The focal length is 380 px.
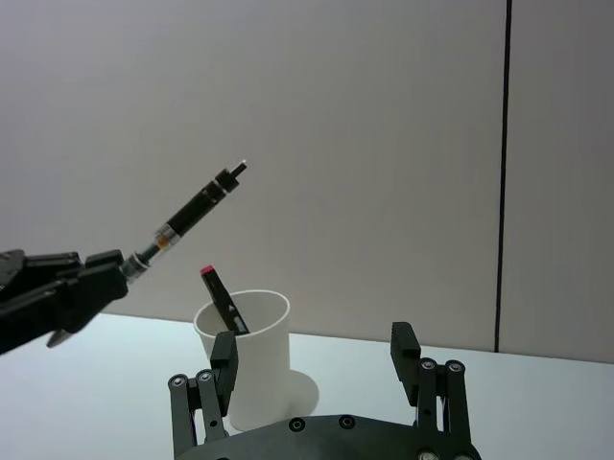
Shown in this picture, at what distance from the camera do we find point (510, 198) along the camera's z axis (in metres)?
0.370

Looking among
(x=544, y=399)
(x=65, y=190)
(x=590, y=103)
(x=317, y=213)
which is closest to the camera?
(x=590, y=103)

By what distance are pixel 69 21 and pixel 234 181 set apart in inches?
17.33

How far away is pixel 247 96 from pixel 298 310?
0.905 feet

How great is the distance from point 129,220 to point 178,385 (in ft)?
1.548

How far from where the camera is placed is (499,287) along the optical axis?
404mm

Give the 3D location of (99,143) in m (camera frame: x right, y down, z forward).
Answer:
(-0.285, -0.121, 0.521)

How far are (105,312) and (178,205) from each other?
0.269 m

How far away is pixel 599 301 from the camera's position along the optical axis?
37.1cm

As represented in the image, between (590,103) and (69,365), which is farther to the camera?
(69,365)

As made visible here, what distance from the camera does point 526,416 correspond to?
336mm

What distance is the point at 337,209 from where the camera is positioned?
43.9 cm

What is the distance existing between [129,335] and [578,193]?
58.2 cm

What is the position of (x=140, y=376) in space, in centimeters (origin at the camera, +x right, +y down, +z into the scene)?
(-20.2, 18.0, 46.3)

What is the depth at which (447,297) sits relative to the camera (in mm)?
427

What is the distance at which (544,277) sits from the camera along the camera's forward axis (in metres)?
0.382

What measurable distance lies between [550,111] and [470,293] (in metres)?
0.198

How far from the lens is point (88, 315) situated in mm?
198

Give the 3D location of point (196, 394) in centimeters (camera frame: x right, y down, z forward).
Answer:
(-4.0, 6.1, 14.0)

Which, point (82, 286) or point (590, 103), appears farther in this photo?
point (590, 103)

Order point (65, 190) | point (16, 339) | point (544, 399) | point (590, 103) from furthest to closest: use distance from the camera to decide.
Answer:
point (65, 190)
point (544, 399)
point (590, 103)
point (16, 339)

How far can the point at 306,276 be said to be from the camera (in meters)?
0.484
